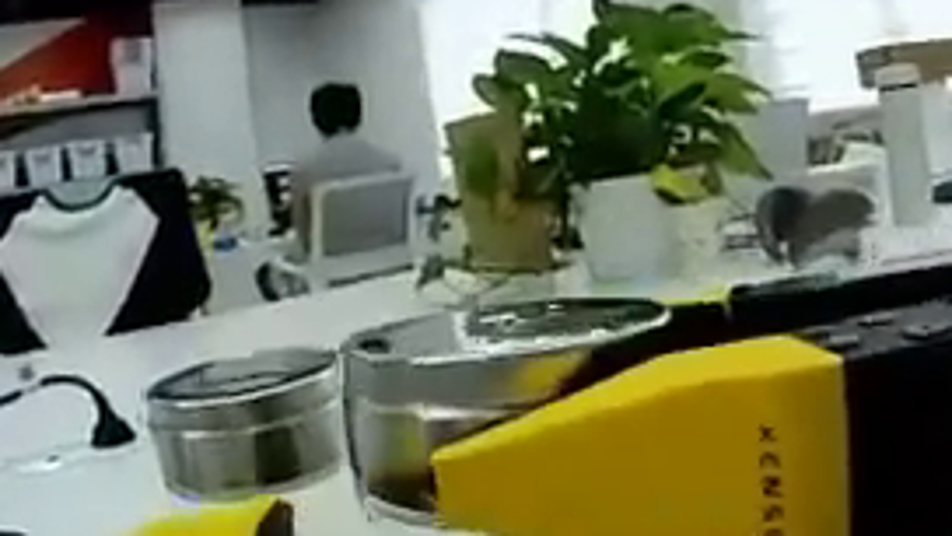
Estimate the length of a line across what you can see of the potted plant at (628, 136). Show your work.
Physical span ~ 32.0 cm
Opposite edges: (521, 190), (746, 78)
Span in pixels = sqrt((746 - 521)**2 + (190 - 78)**2) = 251 px
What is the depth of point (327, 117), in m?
2.83
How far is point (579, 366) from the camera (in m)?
0.09
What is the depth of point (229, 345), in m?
0.84
